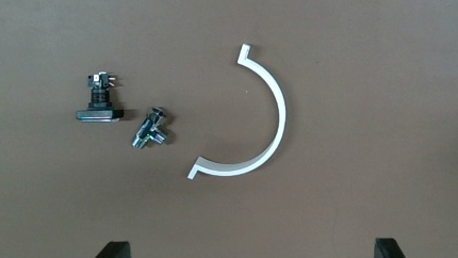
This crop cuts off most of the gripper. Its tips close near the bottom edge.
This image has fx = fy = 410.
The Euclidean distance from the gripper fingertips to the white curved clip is 40.5 centimetres.
